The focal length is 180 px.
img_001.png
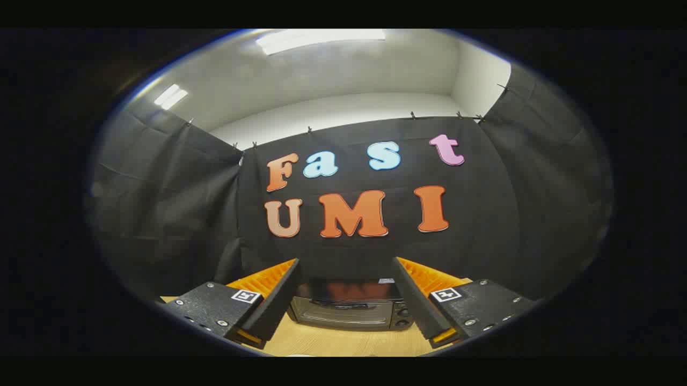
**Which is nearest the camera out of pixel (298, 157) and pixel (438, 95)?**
pixel (298, 157)

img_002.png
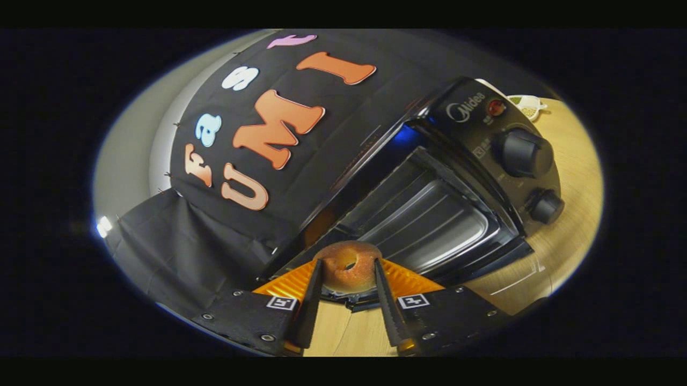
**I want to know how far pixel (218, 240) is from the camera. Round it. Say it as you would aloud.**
ninety-one centimetres

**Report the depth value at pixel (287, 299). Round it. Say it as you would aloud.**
seven centimetres

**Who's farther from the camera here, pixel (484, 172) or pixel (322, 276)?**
pixel (322, 276)

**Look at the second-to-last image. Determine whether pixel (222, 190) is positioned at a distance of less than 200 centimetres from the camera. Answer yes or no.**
yes

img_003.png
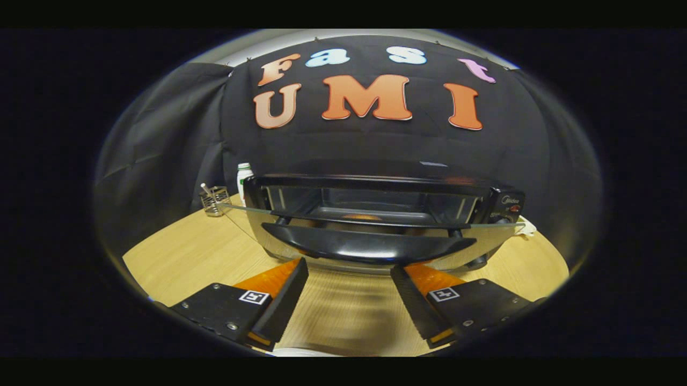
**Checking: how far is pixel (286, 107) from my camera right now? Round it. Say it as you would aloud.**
seventy-two centimetres

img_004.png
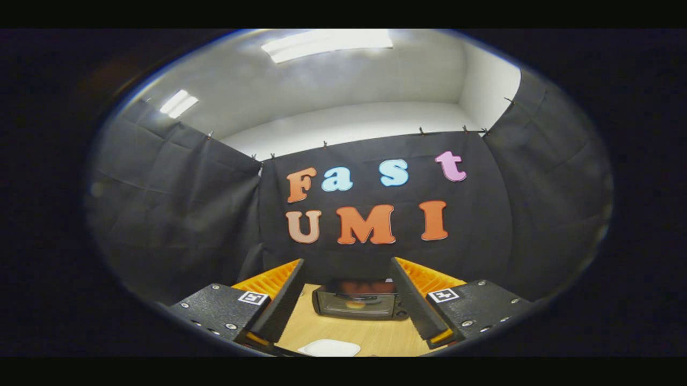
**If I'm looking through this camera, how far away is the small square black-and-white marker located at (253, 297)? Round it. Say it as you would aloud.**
seven centimetres

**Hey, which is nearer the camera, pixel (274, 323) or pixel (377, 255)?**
pixel (274, 323)

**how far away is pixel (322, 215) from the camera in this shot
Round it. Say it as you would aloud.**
one hundred twenty-two centimetres

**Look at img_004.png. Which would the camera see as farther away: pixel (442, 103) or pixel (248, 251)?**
pixel (442, 103)

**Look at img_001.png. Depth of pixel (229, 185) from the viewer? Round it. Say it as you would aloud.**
one hundred thirteen centimetres

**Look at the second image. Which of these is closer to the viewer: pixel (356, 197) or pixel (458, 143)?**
pixel (458, 143)

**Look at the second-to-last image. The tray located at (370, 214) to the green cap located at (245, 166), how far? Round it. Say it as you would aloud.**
thirty-eight centimetres

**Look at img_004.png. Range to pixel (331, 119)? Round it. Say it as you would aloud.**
two hundred forty-one centimetres

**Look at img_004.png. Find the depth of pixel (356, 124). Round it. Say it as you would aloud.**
two hundred thirty-one centimetres

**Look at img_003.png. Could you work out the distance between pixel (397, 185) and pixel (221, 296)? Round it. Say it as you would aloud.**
eighteen centimetres

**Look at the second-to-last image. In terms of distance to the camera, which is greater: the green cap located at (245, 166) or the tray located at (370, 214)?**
the green cap

